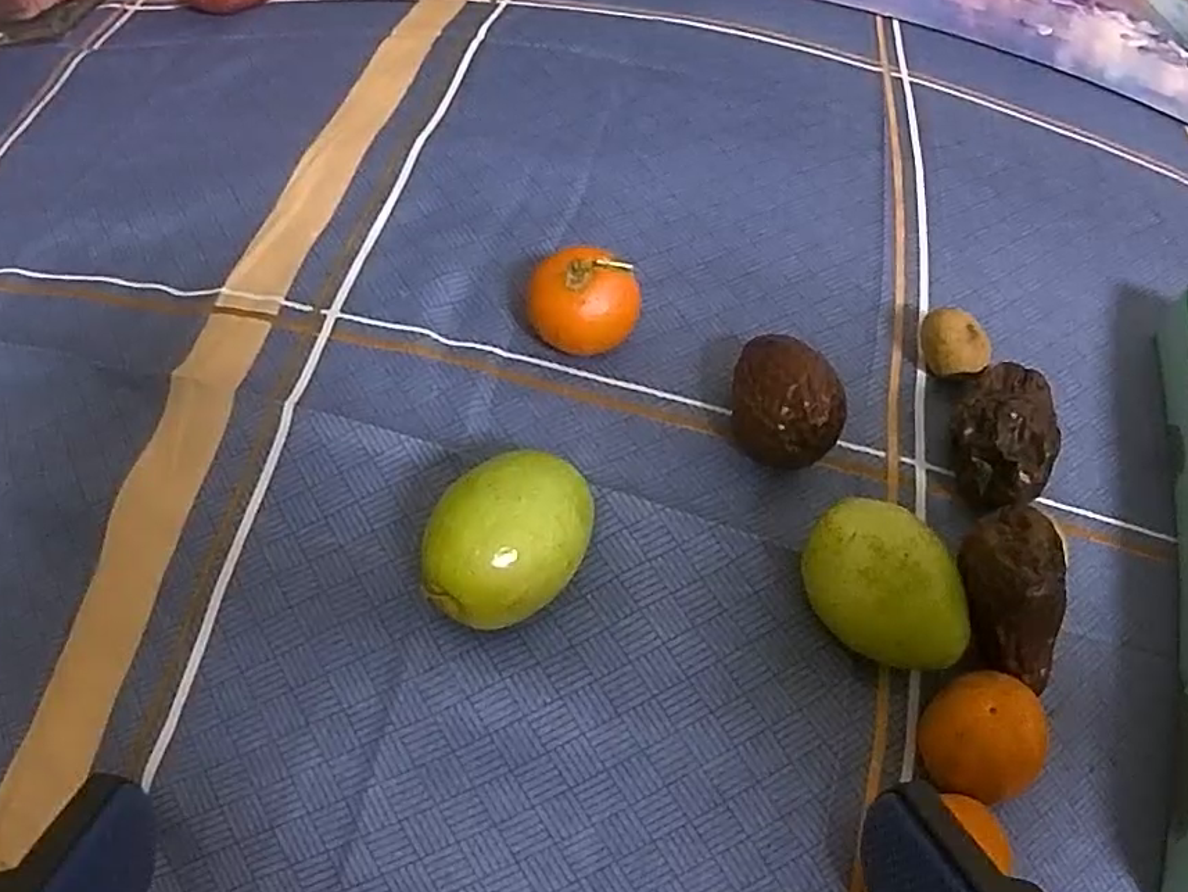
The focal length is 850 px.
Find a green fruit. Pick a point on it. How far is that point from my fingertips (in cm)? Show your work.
Where the fingertips would meet: pixel (497, 751), depth ≈ 13.1 cm
Green fruit: pixel (513, 522), depth ≈ 20.9 cm
Forward = object depth − fingertip depth = 20.9 − 13.1 = 7.8 cm
Right of the fingertips ≈ 0.4 cm
Down from the fingertips ≈ -3.7 cm
Total distance = √(forward² + right² + down²) = √(7.8² + 0.4² + (-3.7)²) = 8.6 cm
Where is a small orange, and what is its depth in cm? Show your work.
Pixel: (582, 296)
Edge pixels: (527, 301), (641, 301)
Span in the image = 641 − 527 = 114 px
Actual span ≈ 3.5 cm
Distance from the camera = focal length × actual span / span in the image = 850 × 3.5 / 114 = 26.1 cm
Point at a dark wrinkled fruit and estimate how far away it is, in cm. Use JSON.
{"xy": [1014, 552], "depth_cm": 18.8}
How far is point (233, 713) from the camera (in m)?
0.220
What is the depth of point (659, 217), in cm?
29.1
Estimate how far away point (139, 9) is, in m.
0.407
